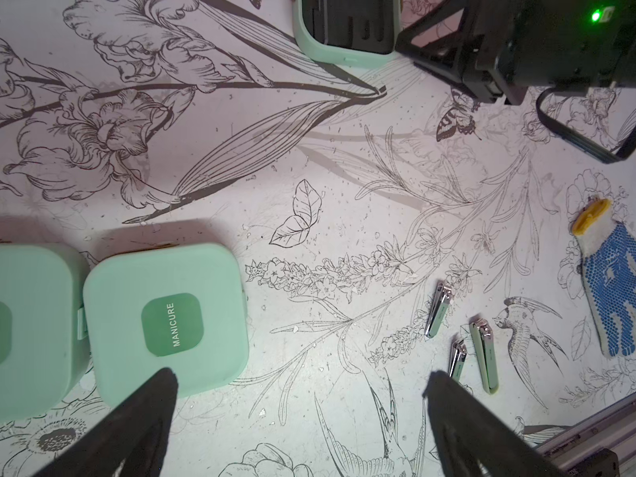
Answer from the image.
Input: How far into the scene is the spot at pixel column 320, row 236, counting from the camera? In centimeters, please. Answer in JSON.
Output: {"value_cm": 26.2}
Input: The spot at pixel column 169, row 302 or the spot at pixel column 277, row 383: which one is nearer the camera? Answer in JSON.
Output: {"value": "spot at pixel column 169, row 302"}
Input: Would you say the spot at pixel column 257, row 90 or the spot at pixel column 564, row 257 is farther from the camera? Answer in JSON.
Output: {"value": "spot at pixel column 564, row 257"}
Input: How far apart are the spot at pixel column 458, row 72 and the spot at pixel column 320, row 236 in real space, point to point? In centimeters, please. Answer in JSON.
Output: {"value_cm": 16.7}
